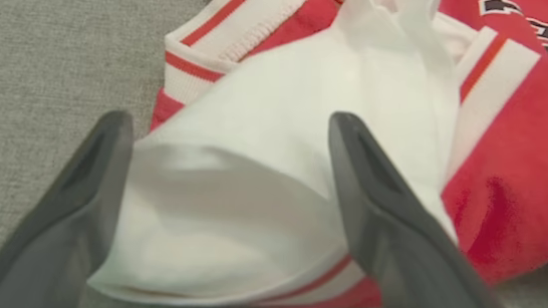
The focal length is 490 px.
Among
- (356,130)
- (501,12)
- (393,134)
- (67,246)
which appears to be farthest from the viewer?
(501,12)

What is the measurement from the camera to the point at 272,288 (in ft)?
0.373

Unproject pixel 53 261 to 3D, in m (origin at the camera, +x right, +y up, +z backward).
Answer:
(-0.031, -0.015, -0.068)

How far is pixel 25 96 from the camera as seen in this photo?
0.511 feet

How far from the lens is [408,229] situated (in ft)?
0.260

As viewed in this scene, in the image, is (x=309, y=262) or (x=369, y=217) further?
(x=309, y=262)

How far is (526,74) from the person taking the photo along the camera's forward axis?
0.518 ft

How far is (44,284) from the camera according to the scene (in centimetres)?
6.6

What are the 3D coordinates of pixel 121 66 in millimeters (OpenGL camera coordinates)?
(-56, 32, -175)

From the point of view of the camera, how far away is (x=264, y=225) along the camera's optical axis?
0.363ft

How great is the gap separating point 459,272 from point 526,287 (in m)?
0.099

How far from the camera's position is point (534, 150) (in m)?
0.142

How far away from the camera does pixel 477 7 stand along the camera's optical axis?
20.7 cm

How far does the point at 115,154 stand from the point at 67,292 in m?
0.026

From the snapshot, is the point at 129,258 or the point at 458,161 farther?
the point at 458,161

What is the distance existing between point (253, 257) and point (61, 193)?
0.158 feet

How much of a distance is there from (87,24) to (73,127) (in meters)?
0.055

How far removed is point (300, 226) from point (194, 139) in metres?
0.030

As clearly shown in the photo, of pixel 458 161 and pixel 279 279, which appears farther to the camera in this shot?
pixel 458 161

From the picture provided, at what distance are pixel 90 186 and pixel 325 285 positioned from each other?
6.3 cm

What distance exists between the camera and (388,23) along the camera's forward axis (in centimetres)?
14.0

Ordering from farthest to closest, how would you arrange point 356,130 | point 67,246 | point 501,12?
point 501,12, point 356,130, point 67,246

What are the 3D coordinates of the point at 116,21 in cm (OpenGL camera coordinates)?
(-6.4, 5.4, -19.0)
